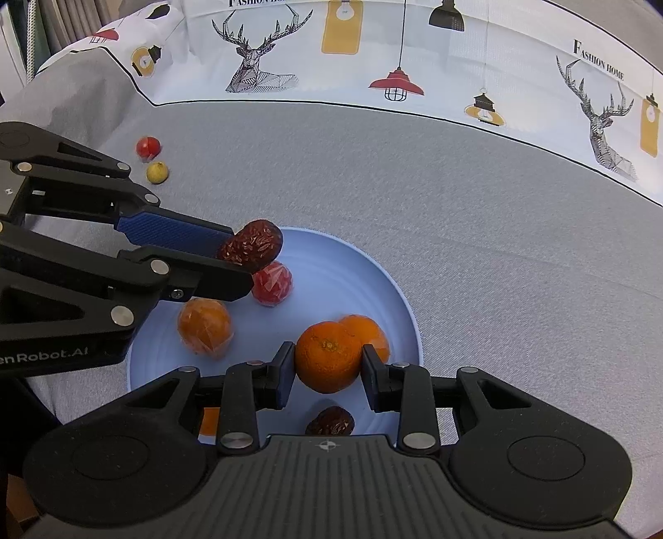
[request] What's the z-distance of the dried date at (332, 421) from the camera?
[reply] 17.0 cm
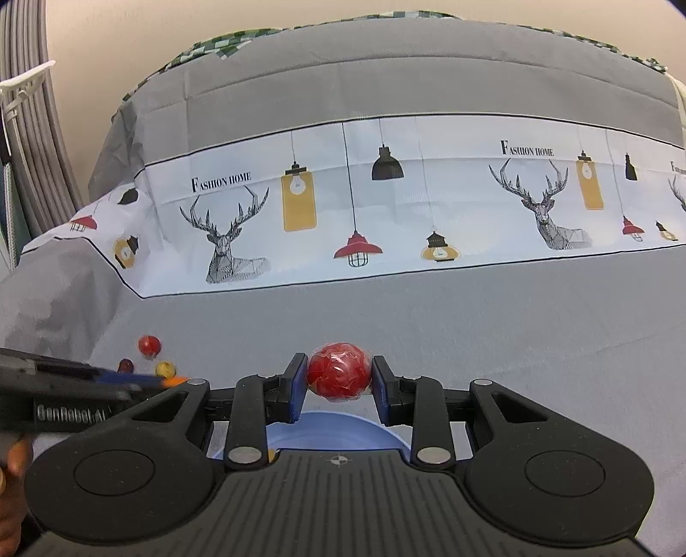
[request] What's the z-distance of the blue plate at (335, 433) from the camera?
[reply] 27.0 cm
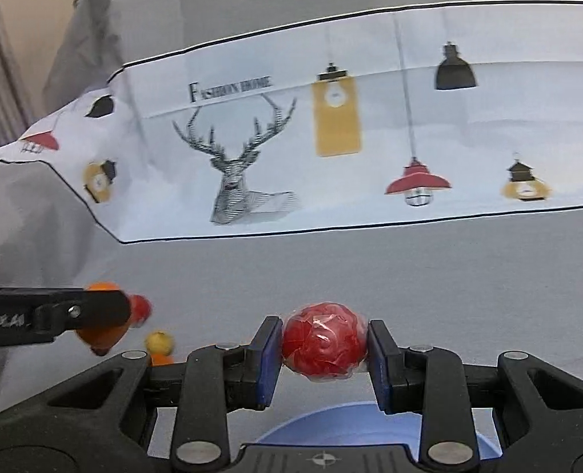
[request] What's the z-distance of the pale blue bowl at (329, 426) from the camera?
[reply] 27.6 cm
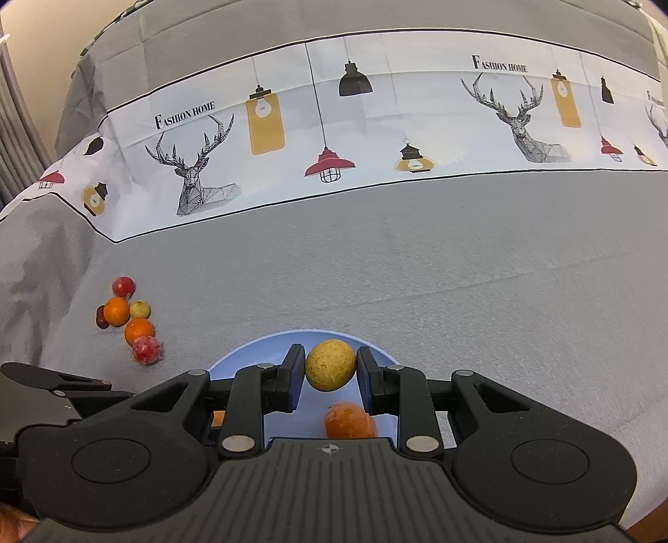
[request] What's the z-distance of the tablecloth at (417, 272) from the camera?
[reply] 32.0 cm
